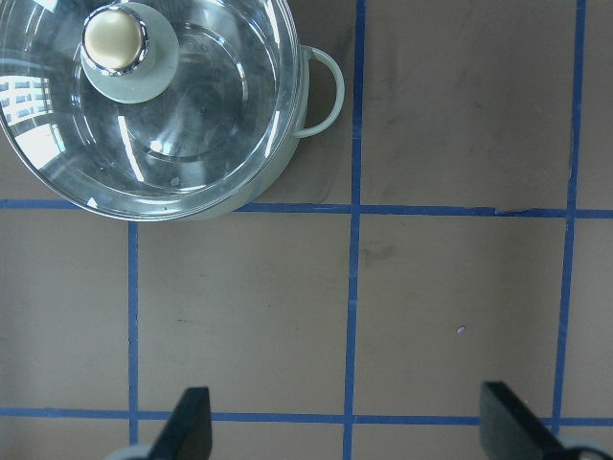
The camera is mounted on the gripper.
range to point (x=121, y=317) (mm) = 492
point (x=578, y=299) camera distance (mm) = 493
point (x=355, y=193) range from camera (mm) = 482
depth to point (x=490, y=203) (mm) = 484
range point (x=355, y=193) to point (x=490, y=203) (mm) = 148
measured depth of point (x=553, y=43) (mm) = 470
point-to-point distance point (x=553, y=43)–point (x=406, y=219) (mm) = 243
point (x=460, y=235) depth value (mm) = 486
